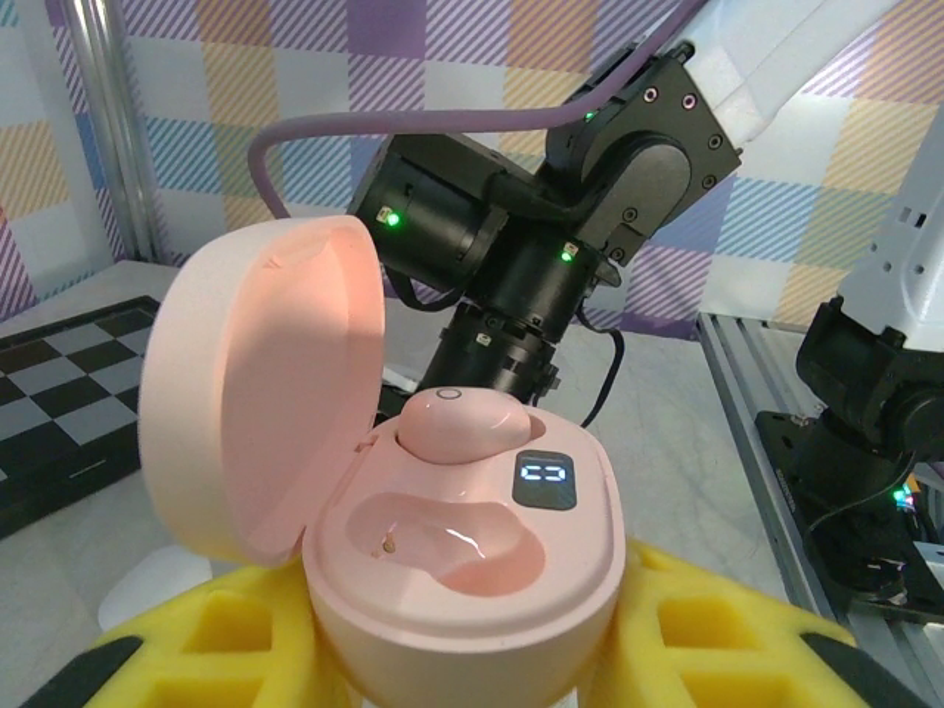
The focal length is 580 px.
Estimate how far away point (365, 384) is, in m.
0.101
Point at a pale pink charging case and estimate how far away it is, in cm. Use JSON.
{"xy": [460, 596], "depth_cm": 5.8}
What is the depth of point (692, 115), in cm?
24.0
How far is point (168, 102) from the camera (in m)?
0.700
